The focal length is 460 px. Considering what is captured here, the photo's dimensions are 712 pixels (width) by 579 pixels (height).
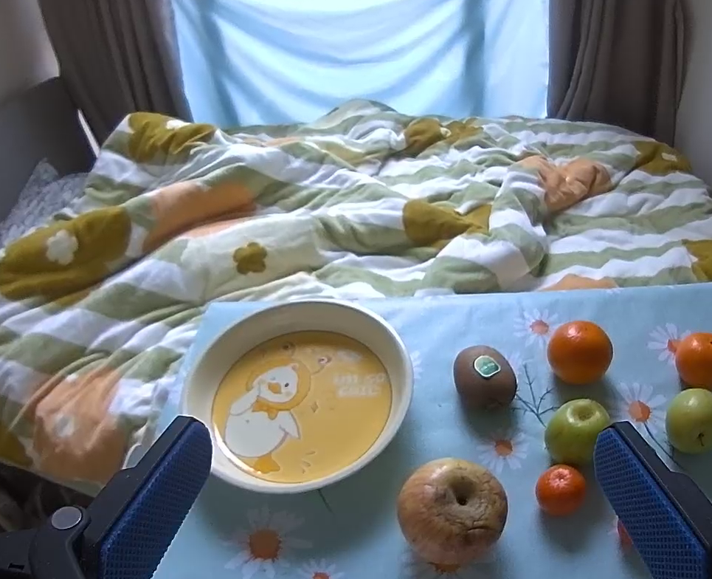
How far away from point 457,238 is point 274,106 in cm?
111.8

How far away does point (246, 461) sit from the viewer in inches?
13.63

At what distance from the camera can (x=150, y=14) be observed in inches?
45.97

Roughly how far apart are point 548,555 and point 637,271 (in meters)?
0.57

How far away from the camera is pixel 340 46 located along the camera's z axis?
4.661 ft

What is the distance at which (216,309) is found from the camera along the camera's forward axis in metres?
0.51

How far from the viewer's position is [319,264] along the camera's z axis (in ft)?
2.76

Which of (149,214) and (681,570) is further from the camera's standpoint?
(149,214)

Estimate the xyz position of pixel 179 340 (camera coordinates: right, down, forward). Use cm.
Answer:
(-30.6, 8.7, 74.2)

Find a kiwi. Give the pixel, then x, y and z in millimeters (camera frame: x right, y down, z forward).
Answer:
(484, 377), at (101, 70, 346)

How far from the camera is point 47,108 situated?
1224 millimetres

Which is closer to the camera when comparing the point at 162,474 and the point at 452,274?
the point at 162,474

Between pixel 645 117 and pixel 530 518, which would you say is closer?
pixel 530 518

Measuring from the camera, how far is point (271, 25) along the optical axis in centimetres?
137.9

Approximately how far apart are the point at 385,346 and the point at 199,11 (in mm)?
1520

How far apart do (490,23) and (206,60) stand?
1019mm

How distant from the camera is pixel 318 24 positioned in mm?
1374

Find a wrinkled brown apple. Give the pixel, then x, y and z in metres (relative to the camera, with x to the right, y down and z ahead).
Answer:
(451, 510), at (0.054, 0.132, 0.244)

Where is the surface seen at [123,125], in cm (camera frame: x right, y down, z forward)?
(-64.1, -43.8, 106.5)

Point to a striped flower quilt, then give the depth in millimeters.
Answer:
(335, 210), 924 millimeters

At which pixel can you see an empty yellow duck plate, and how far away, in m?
(298, 402), 0.388 m
